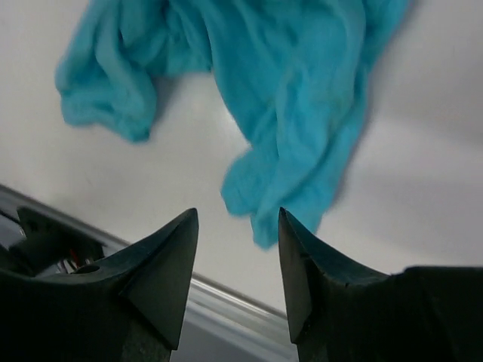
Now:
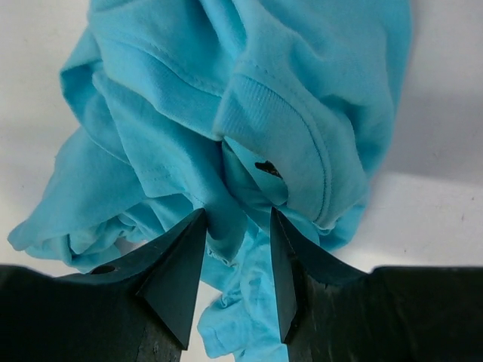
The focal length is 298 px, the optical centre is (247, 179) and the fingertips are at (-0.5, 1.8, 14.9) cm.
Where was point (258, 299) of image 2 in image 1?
[292, 118]
